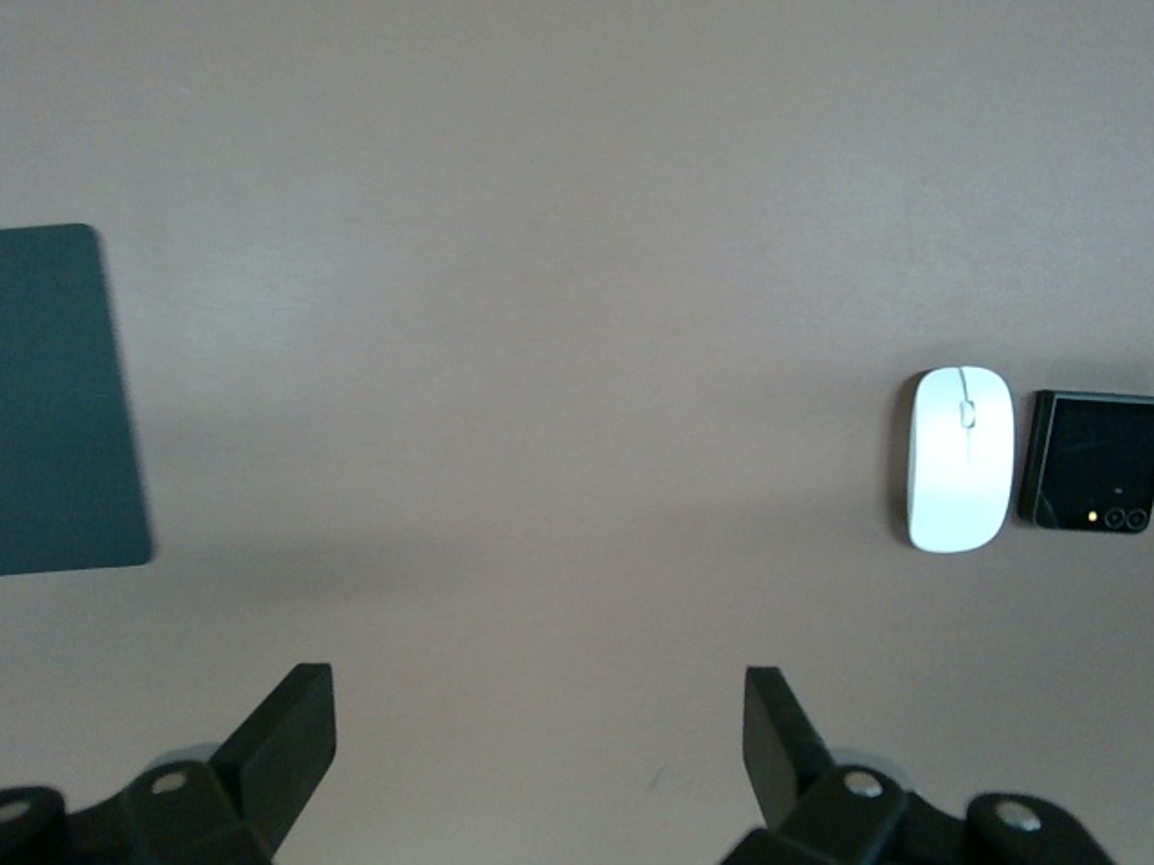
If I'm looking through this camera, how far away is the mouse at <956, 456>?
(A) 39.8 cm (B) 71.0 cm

(A) 39.8 cm

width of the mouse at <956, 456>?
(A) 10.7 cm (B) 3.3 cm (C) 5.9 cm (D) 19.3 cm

(C) 5.9 cm

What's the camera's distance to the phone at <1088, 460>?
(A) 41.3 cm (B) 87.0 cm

(A) 41.3 cm

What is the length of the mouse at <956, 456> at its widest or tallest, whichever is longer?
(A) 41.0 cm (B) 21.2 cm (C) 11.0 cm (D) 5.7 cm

(C) 11.0 cm

